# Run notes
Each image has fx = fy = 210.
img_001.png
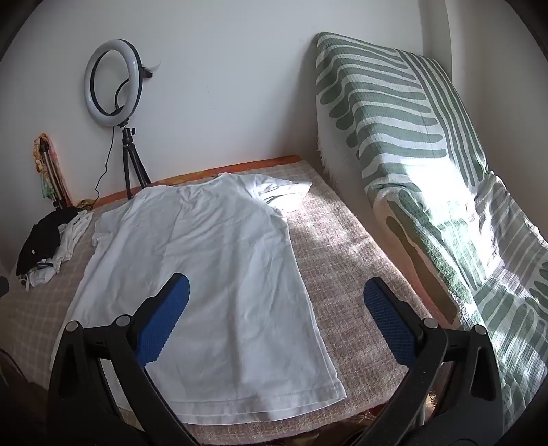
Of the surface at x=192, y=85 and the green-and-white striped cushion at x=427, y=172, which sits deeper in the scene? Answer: surface at x=192, y=85
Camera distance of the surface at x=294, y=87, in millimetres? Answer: 542
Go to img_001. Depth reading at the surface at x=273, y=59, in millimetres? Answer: 478
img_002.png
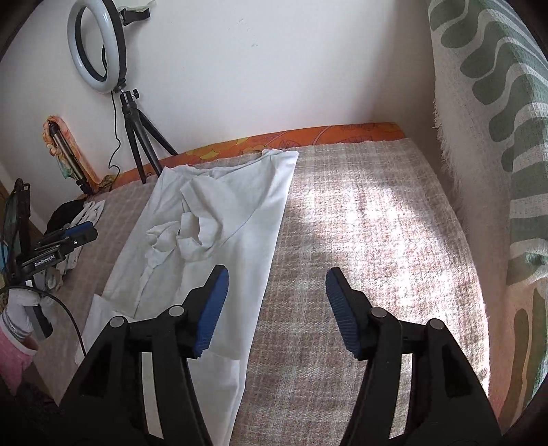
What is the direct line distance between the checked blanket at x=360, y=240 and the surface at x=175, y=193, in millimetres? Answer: 286
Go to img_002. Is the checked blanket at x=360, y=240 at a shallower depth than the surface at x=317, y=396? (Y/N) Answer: N
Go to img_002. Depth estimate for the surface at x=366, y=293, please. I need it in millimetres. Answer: 166
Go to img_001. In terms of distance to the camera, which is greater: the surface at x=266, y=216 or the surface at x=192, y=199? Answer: surface at x=192, y=199
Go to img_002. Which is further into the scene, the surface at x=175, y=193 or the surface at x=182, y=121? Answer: surface at x=182, y=121
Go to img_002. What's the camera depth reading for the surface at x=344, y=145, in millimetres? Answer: 309
